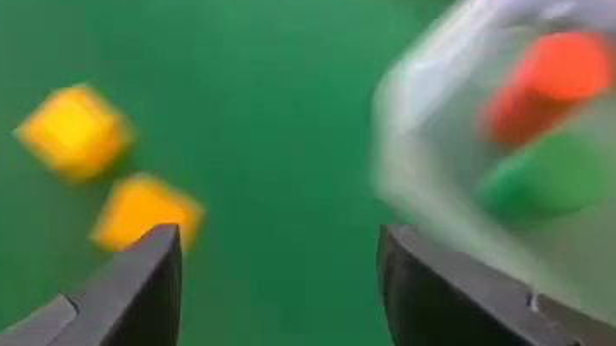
Scanning this photo from top to bottom, which of the red block located at x=546, y=81 or the green block located at x=546, y=177 do you reach last?
[A] the red block
[B] the green block
Answer: [B] the green block
Does the red block located at x=546, y=81 fall inside the right half of the frame?
[A] no
[B] yes
Answer: [B] yes
